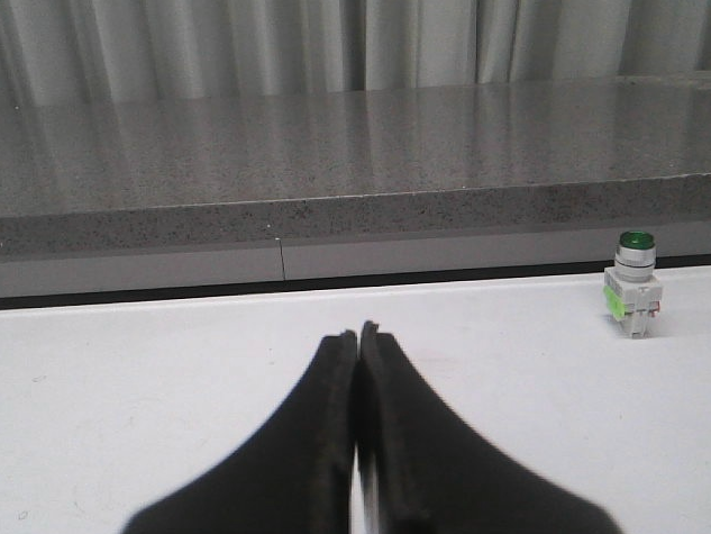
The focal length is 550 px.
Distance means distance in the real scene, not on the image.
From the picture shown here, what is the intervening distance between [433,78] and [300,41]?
0.275 m

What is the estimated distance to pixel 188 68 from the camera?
1.074m

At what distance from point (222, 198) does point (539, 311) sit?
1.002 ft

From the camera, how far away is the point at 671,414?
368mm

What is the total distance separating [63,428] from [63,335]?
0.436 feet

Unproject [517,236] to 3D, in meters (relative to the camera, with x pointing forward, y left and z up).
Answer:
(0.530, -0.156, 0.029)

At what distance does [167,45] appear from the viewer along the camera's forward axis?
1.081 meters

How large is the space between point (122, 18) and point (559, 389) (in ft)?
3.442

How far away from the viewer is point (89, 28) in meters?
1.063

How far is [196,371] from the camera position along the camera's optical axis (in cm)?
44.0

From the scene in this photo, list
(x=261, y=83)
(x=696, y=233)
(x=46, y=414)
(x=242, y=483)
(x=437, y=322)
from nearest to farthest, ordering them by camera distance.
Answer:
(x=242, y=483)
(x=46, y=414)
(x=437, y=322)
(x=696, y=233)
(x=261, y=83)

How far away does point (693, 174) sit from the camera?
0.498m

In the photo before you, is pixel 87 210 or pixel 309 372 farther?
pixel 87 210

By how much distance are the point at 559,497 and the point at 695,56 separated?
132.1 cm

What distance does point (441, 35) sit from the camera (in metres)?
1.048

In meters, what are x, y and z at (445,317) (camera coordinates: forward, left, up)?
(0.490, -0.080, -0.045)

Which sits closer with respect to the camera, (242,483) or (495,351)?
(242,483)

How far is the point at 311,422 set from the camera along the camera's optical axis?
8.4 cm

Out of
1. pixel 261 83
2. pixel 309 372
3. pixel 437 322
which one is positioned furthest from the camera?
pixel 261 83

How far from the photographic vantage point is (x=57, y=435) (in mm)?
384

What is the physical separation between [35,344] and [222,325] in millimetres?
161

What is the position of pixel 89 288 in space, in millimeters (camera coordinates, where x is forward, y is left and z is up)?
(551, 264, -21)

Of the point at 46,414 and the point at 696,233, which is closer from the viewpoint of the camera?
the point at 46,414
